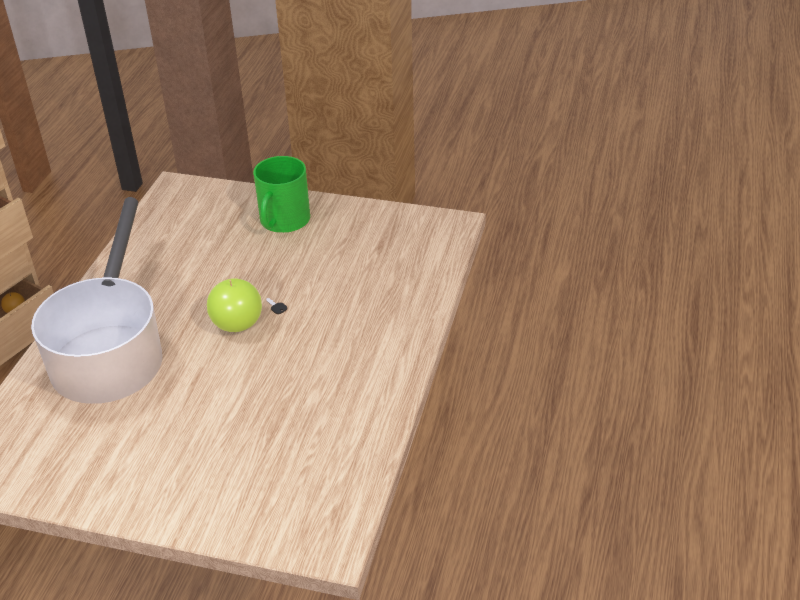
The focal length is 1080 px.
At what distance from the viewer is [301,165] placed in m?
1.825

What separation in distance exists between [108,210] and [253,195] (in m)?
1.685

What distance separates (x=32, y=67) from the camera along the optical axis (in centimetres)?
420.8

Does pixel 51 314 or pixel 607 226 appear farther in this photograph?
pixel 607 226

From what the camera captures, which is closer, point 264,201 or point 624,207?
point 264,201

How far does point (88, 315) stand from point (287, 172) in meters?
0.430

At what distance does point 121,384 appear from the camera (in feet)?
5.015

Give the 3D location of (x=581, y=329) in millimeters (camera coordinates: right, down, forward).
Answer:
(499, 81, 2974)

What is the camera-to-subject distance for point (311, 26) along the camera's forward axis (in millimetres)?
2931

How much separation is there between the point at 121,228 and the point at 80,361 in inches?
10.55

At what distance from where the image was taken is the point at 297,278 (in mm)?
1741

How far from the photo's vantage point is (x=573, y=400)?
2.770 metres

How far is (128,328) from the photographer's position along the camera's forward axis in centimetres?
165.3

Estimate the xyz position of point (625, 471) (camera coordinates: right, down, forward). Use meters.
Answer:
(0.539, 0.410, 2.587)

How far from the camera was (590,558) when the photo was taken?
2.400 meters

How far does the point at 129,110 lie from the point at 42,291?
1201 millimetres

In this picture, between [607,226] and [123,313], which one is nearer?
[123,313]
